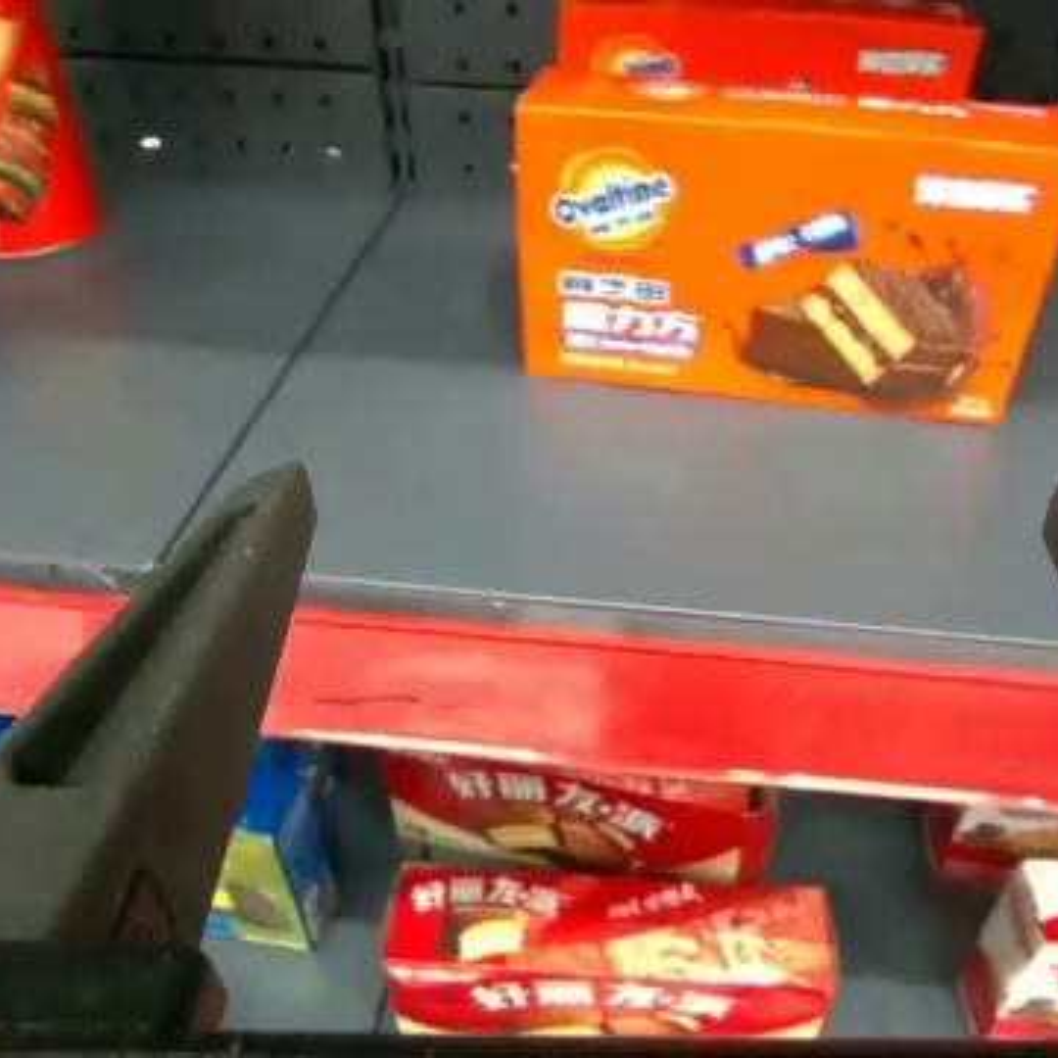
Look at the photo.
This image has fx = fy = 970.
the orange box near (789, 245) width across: 0.101 m.
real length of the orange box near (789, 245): 0.171 m.
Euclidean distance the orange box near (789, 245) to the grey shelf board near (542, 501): 0.114 m.
